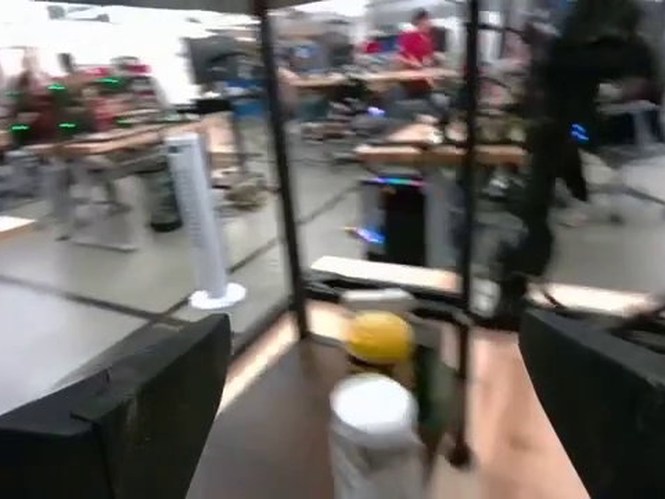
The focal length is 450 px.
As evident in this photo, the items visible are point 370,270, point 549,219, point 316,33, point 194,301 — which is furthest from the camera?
point 316,33

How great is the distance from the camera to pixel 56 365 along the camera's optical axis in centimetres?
207.0

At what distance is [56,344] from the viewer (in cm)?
223.6

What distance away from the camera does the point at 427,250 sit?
234.5 cm

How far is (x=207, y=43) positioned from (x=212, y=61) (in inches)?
5.31

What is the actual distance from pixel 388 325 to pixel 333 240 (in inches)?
103.54

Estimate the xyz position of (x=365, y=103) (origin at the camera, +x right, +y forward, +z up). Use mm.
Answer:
(265, 3651, 1187)

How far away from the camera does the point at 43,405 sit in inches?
2.54

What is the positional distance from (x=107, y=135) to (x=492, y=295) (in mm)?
3168

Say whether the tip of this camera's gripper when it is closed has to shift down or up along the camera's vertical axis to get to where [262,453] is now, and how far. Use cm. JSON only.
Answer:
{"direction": "down", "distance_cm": 14.6}

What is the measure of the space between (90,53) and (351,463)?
173.72 inches

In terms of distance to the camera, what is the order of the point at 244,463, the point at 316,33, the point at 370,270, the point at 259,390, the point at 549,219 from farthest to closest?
the point at 316,33
the point at 370,270
the point at 549,219
the point at 259,390
the point at 244,463

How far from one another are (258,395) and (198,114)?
136.89 inches

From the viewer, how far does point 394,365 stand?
1.028 feet

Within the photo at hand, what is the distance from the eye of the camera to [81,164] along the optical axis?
3.21 metres

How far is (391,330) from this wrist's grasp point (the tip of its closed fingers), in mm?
220

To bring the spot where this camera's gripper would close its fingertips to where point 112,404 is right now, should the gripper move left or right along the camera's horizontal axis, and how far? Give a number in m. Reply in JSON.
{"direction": "left", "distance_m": 0.042}

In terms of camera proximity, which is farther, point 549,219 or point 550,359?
point 549,219

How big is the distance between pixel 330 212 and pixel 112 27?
7.966ft

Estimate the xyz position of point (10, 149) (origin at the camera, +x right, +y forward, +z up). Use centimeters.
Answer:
(-230.7, 321.1, 72.0)

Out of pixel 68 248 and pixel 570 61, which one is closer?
pixel 570 61

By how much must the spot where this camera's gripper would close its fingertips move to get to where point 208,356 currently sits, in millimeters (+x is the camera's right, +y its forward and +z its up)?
(-36, -20, -1)

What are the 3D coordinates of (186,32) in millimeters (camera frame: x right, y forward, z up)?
(-1137, 3495, 1688)

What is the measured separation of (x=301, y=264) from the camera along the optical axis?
1.616 feet

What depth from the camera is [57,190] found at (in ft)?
11.26

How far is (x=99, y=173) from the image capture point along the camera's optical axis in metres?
3.27
